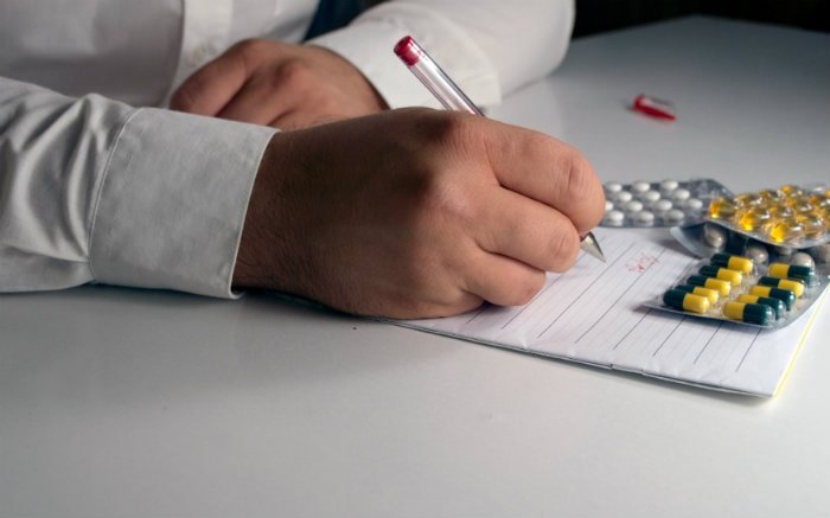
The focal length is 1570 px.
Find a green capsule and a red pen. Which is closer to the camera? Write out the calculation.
Green capsule: at (748, 313), depth ≈ 59.4 cm
Red pen: at (459, 102), depth ≈ 65.8 cm
Depths: 59.4 < 65.8
Closer: green capsule
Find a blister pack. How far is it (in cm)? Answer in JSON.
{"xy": [745, 291], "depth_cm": 62.0}
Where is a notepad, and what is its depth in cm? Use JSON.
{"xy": [629, 325], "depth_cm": 60.5}
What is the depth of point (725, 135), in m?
0.847
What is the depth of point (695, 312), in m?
0.606
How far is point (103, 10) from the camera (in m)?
0.802
